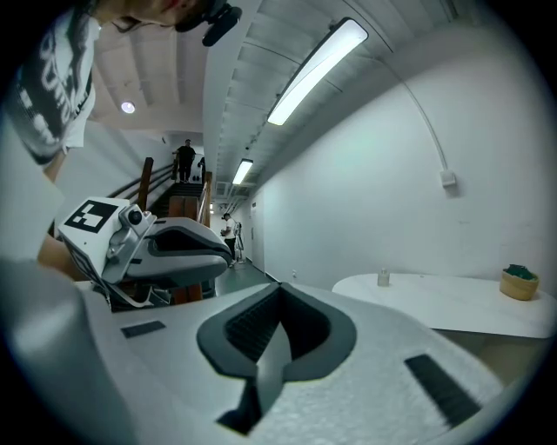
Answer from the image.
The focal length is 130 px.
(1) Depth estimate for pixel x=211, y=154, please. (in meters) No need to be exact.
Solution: 2.0
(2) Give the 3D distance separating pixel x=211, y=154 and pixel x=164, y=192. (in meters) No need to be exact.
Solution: 2.3
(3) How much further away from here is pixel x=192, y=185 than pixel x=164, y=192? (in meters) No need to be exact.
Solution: 0.9
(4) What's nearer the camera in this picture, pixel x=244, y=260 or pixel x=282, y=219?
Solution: pixel x=282, y=219
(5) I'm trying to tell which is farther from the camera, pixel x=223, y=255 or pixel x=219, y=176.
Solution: pixel x=219, y=176
